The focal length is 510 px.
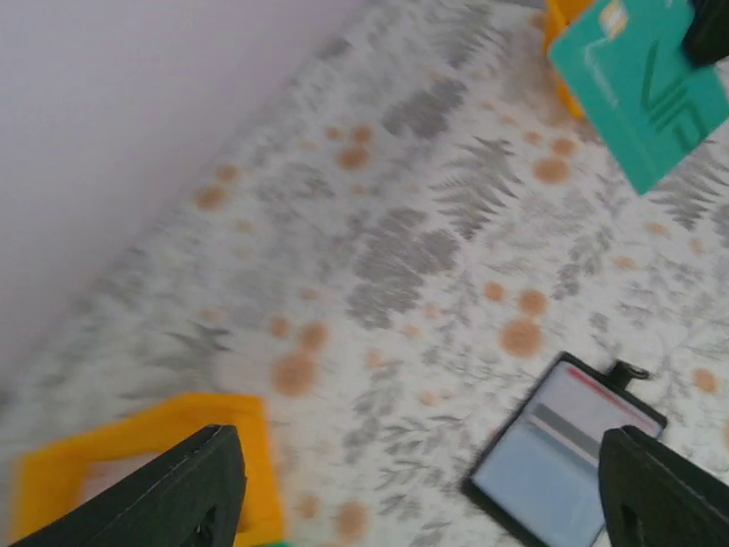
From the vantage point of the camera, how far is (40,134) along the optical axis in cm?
47.8

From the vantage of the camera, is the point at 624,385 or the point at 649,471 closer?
the point at 649,471

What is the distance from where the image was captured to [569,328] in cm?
46.3

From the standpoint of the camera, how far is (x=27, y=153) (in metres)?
0.48

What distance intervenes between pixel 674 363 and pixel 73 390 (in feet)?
1.89

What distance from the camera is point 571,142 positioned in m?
0.58

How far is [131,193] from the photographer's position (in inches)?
23.02

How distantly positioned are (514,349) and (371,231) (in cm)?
20.5

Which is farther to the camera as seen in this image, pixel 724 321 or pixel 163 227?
pixel 163 227

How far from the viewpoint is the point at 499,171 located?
0.57 meters

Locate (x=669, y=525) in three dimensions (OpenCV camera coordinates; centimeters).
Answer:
(4.3, 3.5, 6.6)

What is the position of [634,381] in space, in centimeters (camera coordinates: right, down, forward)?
(24.1, 9.6, 42.6)

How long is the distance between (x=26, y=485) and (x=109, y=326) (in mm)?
189

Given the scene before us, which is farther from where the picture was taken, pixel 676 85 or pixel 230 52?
pixel 230 52

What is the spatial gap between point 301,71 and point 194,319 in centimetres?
39.6

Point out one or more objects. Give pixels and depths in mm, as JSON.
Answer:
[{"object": "green card", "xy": [640, 87], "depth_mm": 188}, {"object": "holder", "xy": [563, 453], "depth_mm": 399}]

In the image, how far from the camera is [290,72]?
0.72 meters

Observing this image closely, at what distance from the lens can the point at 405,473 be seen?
426 millimetres
